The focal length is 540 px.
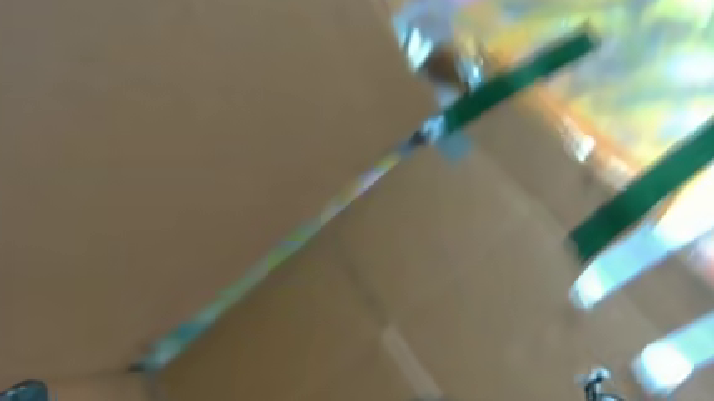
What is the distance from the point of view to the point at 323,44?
61.0 cm

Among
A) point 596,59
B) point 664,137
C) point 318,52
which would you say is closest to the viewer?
point 318,52

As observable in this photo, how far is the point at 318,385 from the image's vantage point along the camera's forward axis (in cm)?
92.2

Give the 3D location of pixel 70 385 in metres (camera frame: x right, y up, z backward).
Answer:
(-0.475, -0.306, -0.852)

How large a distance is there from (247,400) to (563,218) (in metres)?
0.627

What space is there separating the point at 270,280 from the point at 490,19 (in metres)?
0.616

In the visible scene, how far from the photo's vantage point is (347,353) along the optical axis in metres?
0.919

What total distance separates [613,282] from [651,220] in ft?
0.347

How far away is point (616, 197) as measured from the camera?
84.0 centimetres

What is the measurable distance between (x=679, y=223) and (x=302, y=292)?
1.982 ft

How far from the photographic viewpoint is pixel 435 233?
0.917 metres

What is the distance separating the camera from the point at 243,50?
547mm

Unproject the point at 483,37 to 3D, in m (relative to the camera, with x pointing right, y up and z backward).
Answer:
(0.221, 0.287, -0.983)

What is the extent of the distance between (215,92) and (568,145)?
0.576 meters

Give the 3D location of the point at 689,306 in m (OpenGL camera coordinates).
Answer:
(0.462, -0.149, -0.773)

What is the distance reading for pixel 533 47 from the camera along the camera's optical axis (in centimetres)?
94.8

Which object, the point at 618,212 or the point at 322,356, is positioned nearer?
the point at 618,212

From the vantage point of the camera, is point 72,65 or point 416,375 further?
point 416,375

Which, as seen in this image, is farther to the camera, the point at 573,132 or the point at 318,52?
the point at 573,132

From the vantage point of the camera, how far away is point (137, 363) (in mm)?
991

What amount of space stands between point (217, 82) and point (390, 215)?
46.4 cm

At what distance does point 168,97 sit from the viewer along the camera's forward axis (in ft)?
1.765

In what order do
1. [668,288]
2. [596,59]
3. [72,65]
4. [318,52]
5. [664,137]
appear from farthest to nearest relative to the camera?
[596,59]
[664,137]
[668,288]
[318,52]
[72,65]
